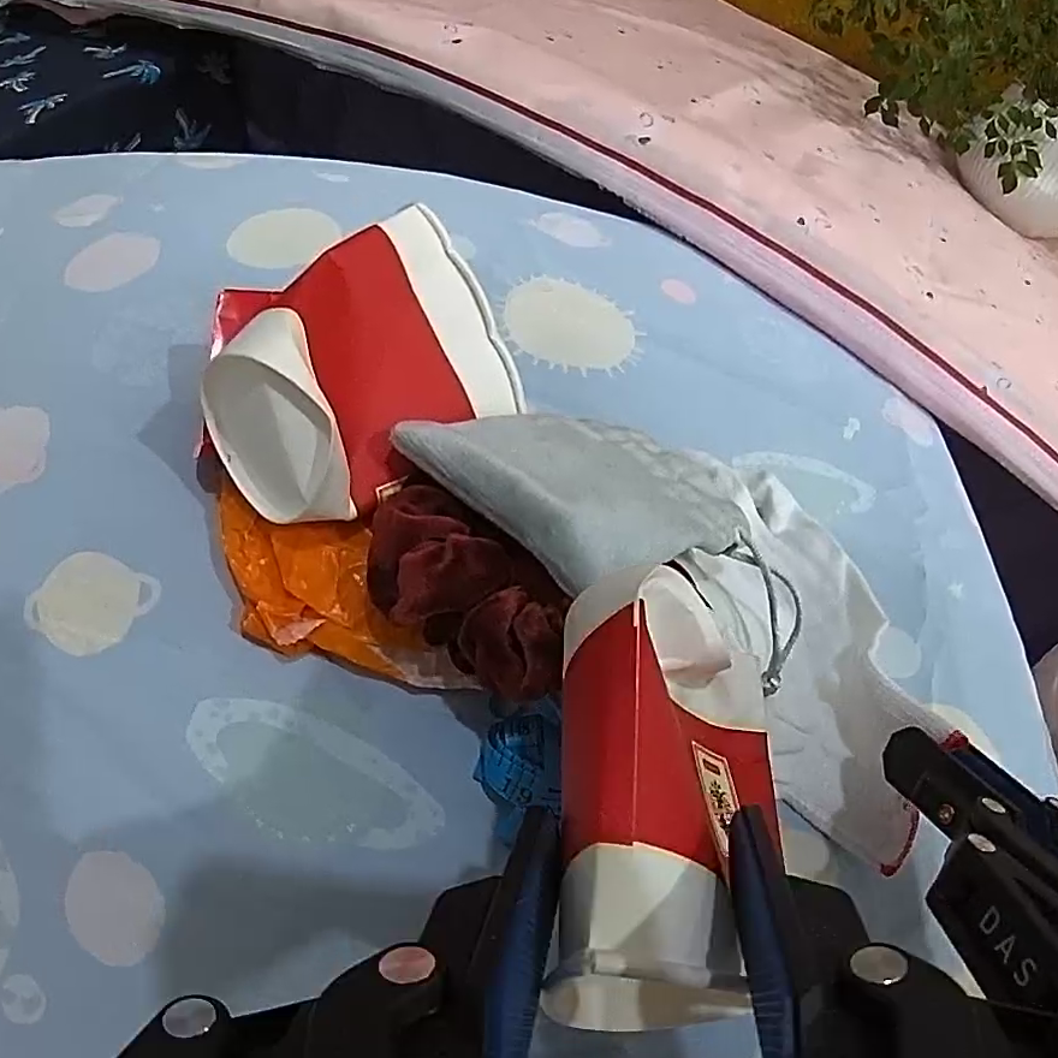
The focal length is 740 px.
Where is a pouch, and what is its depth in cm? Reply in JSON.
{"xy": [568, 501], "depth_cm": 17.9}
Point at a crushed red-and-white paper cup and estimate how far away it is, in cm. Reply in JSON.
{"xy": [652, 802], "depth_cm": 11.0}
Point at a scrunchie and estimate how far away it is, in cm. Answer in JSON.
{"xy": [459, 598], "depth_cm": 17.9}
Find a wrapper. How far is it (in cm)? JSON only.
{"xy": [303, 586], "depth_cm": 18.4}
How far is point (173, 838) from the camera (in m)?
0.158
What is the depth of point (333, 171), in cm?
30.6
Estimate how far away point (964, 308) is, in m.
0.410
